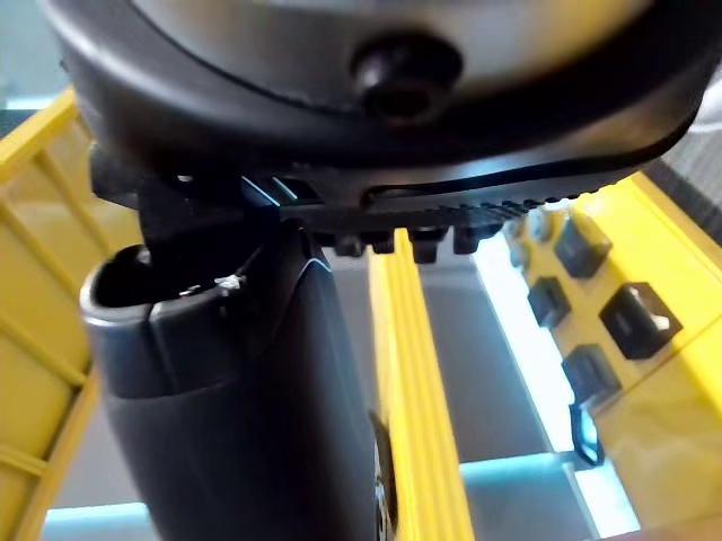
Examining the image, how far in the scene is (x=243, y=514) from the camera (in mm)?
61

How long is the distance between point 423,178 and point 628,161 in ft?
0.13

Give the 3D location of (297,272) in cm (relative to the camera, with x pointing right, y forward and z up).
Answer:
(-1.4, 6.6, 0.1)

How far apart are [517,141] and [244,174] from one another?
0.05 metres

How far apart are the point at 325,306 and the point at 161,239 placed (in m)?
0.03

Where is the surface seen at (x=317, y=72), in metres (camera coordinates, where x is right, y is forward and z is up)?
(-0.007, 0.048, 0.029)

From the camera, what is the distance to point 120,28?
1.79 inches

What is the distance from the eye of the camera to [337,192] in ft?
0.21

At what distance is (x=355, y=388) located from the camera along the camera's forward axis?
89 mm

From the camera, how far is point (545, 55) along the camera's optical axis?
0.05 metres

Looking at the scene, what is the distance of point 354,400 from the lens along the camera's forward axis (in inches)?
3.35

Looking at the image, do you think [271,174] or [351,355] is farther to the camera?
[351,355]

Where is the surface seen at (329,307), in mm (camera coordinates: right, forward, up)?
(-9, 77, -7)

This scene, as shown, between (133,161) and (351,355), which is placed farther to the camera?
(351,355)

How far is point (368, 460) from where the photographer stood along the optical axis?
8.8cm

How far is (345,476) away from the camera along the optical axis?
0.250 ft

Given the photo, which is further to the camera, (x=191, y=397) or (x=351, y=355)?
(x=351, y=355)

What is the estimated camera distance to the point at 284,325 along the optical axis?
2.39 inches

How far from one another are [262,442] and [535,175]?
68mm
